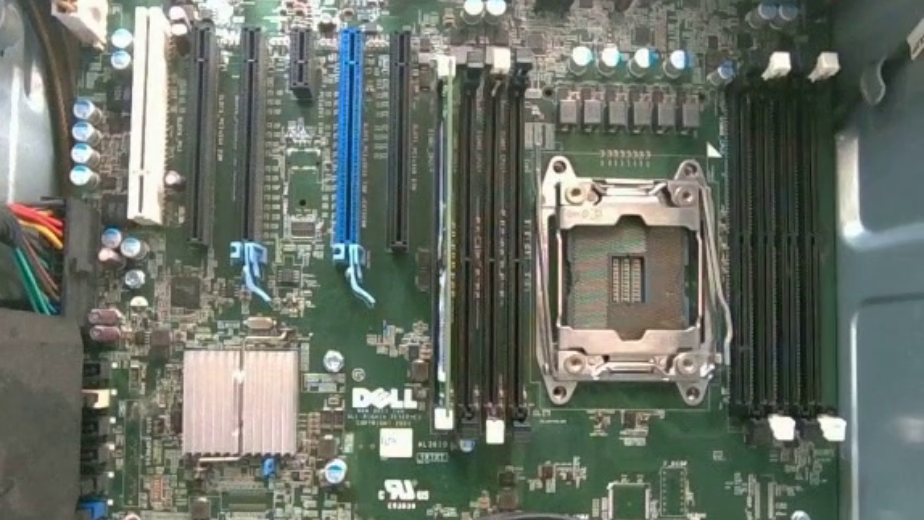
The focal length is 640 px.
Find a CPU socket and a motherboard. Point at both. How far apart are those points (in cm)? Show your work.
CPU socket: pixel (628, 268), depth ≈ 26.3 cm
Motherboard: pixel (467, 211), depth ≈ 26.1 cm
Offset across the image ≈ 7.1 cm
Depth offset = 26.3 - 26.1 = 0.2 cm
Total distance = √(offset across the image² + depth offset²) = √(7.1² + 0.2²) = 7.1 cm
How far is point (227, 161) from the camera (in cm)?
26.3
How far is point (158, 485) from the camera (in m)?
0.257
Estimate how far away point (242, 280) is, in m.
0.261
